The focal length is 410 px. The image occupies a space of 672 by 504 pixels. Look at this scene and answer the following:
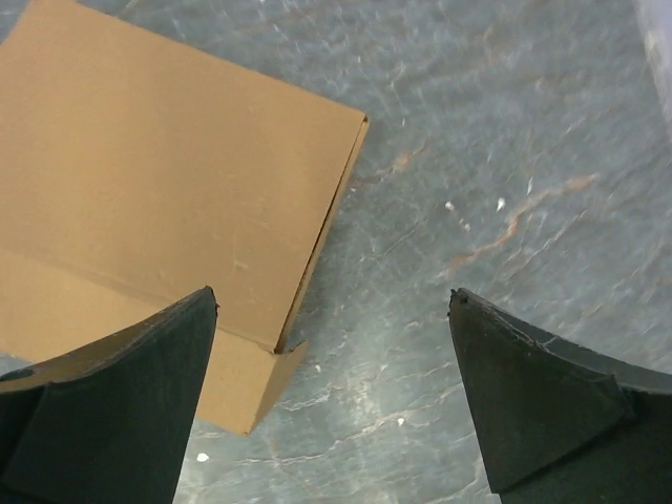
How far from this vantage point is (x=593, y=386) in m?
0.07

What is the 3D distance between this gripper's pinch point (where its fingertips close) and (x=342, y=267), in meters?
0.20

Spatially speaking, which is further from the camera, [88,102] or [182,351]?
[88,102]

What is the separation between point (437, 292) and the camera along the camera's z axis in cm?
34.8

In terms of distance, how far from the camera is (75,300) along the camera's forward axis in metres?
0.26

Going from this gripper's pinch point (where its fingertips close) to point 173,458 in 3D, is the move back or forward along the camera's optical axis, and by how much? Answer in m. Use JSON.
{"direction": "back", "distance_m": 0.038}

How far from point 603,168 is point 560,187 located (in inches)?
1.92

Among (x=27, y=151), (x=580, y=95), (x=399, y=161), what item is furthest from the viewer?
(x=580, y=95)

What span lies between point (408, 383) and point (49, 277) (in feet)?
0.89

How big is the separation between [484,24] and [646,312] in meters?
0.30

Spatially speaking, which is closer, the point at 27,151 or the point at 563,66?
the point at 27,151

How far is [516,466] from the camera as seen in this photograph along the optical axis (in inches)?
3.77

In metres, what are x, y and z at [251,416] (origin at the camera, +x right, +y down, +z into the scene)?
(-0.051, 0.099, 0.248)

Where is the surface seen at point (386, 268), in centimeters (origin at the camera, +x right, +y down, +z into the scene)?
(4.3, 1.3, 34.8)

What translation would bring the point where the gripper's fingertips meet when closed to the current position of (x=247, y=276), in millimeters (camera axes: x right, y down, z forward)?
(-53, -2, 106)

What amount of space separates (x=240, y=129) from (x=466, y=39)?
9.67 inches

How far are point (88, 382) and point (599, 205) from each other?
420 millimetres

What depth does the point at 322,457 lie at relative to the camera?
32.1 cm

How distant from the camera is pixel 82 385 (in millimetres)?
71

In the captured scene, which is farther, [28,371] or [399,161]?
[399,161]

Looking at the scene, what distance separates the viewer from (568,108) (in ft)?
1.26

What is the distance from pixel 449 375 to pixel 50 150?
0.34m

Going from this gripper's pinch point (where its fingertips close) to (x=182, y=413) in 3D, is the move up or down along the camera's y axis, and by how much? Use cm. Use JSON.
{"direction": "down", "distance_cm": 2.9}

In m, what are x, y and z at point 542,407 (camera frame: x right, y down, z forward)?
(0.042, 0.032, 0.083)

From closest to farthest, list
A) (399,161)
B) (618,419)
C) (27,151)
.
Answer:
(618,419), (27,151), (399,161)

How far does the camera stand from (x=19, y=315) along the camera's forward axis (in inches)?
10.08

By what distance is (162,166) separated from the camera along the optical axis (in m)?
0.27
